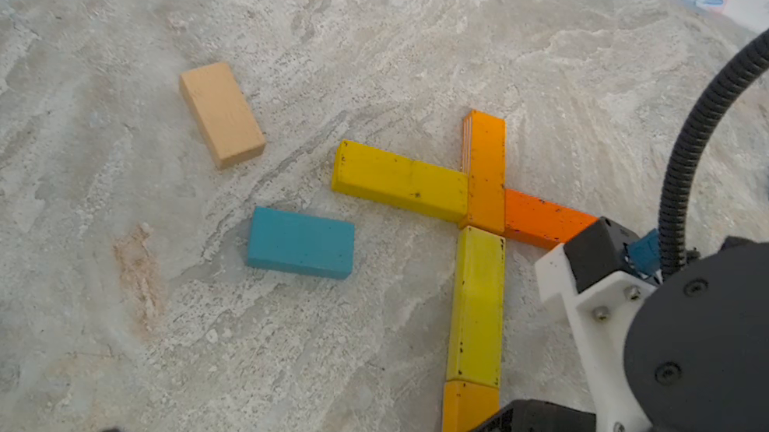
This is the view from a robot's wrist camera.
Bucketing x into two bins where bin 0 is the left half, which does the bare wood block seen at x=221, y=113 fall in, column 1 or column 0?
Column 0.
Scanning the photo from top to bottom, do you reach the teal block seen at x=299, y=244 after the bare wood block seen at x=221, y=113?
Yes.
